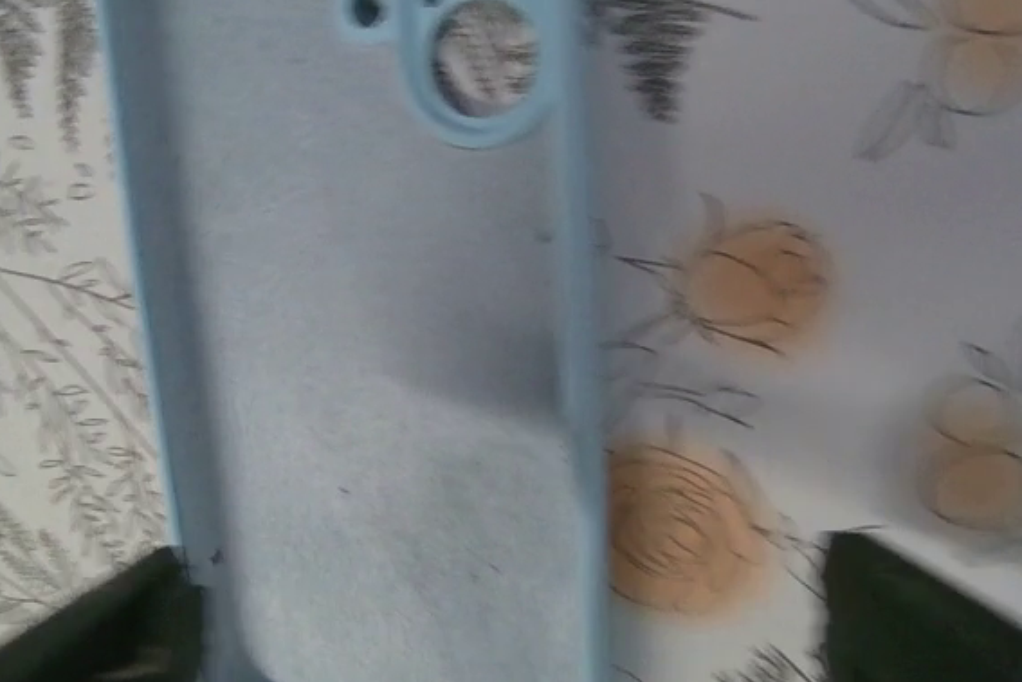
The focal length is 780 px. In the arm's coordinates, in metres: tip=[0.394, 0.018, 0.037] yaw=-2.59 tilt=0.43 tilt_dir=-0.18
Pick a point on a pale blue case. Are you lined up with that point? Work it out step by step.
Pale blue case: pixel (365, 266)
Spot straight below the gripper: (570, 506)
Gap right in the image ≈ -0.034 m
Gap up in the image ≈ 0.036 m
Image right, in the arm's axes = (cos(yaw), sin(yaw)) = (cos(-2.59), sin(-2.59)) = (-0.852, -0.524)
Image up, in the arm's axes = (-sin(yaw), cos(yaw)) = (0.524, -0.852)
Move = gap right · image right + gap up · image up = -0.034 · (-0.852, -0.524) + 0.036 · (0.524, -0.852) = (0.048, -0.013) m
Target = tip + move = (0.394, 0.018) + (0.048, -0.013) = (0.442, 0.005) m
Length of the move = √(0.048² + (-0.013)²) = 0.050 m
Lined up (within 0.02 m)? 0.050 ≥ 0.02, so no
